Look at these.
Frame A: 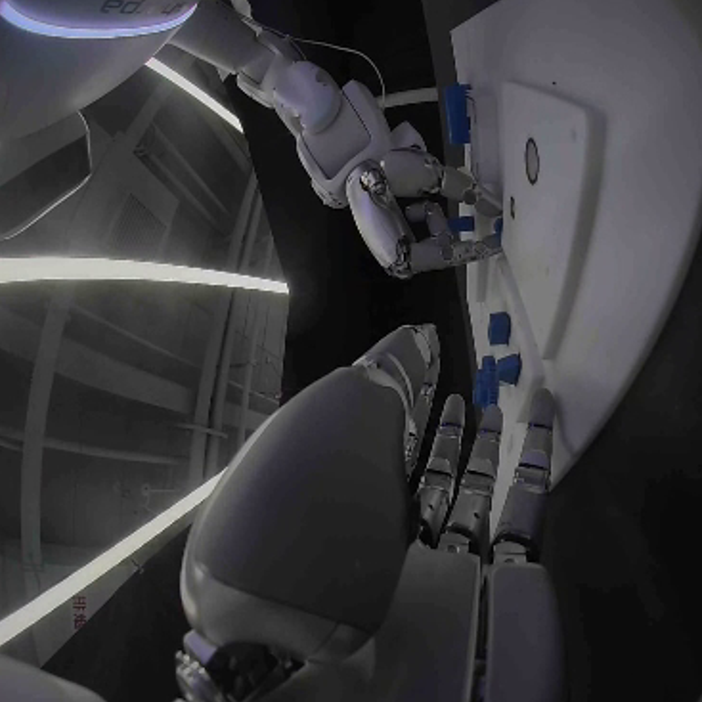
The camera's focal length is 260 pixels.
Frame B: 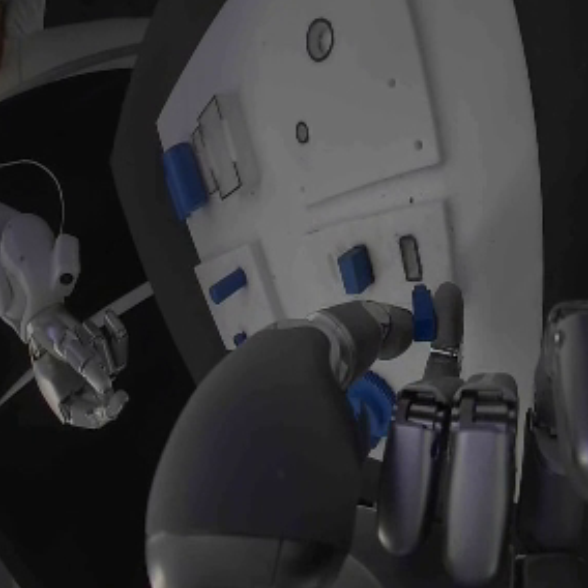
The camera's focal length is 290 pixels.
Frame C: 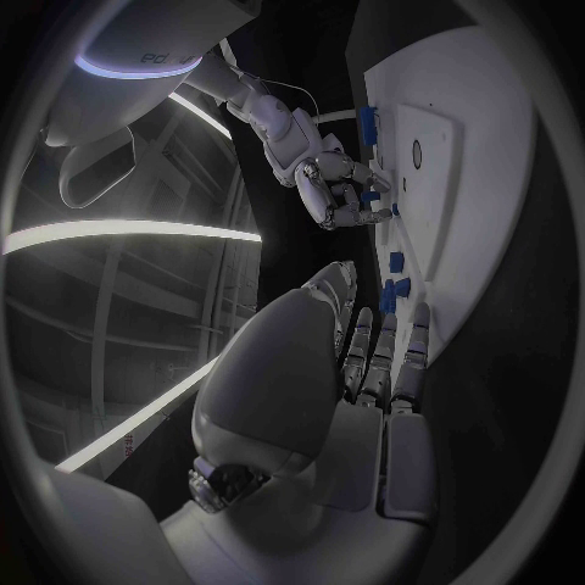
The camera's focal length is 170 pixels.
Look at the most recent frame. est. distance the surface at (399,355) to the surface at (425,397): 0.1 m
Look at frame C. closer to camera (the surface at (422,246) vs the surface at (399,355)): the surface at (422,246)
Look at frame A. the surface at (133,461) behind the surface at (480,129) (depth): 1.8 m
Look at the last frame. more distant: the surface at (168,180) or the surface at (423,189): the surface at (168,180)
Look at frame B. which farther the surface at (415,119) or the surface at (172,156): the surface at (172,156)
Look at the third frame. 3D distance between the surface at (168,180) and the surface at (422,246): 2.9 m
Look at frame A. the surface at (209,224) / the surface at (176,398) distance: 1.6 m
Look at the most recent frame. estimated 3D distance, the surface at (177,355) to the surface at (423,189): 3.2 m
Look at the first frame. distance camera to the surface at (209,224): 2.6 m
